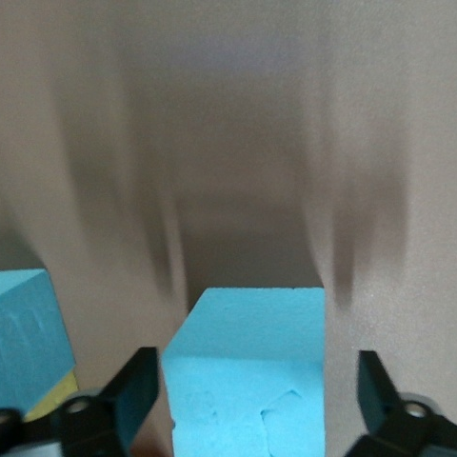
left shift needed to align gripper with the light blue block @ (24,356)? yep
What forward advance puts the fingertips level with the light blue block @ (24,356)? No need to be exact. Around 1 centimeter to go.
